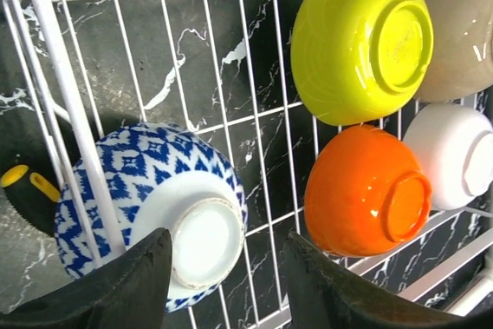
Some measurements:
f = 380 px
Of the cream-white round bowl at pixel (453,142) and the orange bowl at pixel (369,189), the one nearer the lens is the orange bowl.
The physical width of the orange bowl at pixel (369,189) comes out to 10 centimeters.
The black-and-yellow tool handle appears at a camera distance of 22 centimeters.
